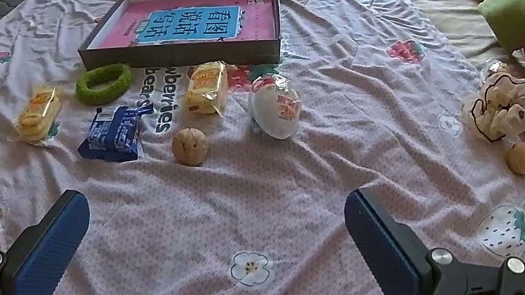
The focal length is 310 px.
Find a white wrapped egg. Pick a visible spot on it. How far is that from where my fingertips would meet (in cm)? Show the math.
Where the fingertips would meet: at (221, 188), depth ~ 12.9 cm
White wrapped egg: at (275, 106), depth ~ 27.1 cm
Ahead = object depth - fingertip depth = 27.1 - 12.9 = 14.2 cm
Right of the fingertips ~ 4.9 cm
Down from the fingertips ~ -3.4 cm
Distance = sqrt(ahead**2 + right**2 + down**2) = sqrt(14.2**2 + 4.9**2 + (-3.4)**2) = 15.4 cm
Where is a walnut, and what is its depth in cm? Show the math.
Location: (190, 147)
Opposite edges: (190, 128), (190, 166)
Apparent size = 166 - 128 = 38 px
Actual size ~ 3.4 cm
Depth = focal length * actual size / apparent size = 310 * 3.4 / 38 = 27.7 cm
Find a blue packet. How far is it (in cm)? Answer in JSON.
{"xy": [114, 133], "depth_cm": 30.2}
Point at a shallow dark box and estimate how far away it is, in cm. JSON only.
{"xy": [182, 56], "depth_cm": 42.2}
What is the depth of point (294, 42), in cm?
44.8
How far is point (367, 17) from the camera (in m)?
0.48
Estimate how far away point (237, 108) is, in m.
0.34
